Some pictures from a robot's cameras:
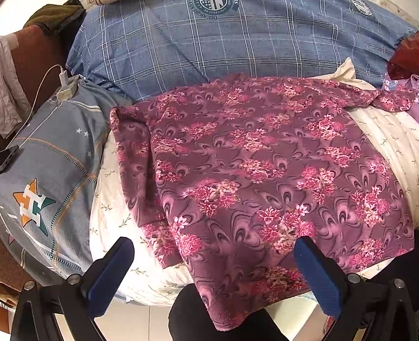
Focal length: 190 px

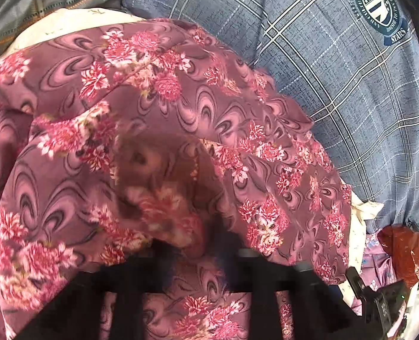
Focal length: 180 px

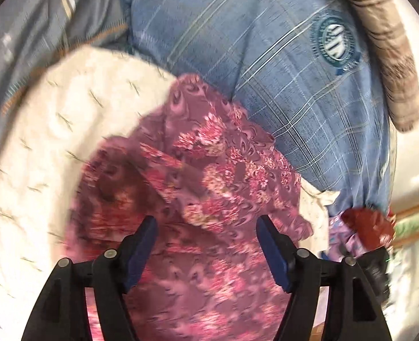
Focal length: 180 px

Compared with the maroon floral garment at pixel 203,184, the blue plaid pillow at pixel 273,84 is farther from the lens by 84mm.
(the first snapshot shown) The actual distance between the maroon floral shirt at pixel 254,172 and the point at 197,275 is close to 137mm.
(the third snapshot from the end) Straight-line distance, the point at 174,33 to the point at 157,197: 488mm.
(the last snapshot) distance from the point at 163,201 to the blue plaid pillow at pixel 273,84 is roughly 298mm
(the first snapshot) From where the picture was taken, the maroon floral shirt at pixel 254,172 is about 231mm away.
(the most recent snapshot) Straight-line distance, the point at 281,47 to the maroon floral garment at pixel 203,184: 291mm.
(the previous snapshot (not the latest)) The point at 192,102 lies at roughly 132mm from the camera.
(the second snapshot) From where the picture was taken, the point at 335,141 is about 279mm away.
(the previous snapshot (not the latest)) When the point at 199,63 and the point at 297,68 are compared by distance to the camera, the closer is the point at 199,63.
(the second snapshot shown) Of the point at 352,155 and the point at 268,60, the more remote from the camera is the point at 352,155.
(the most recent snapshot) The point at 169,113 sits 202mm from the camera.
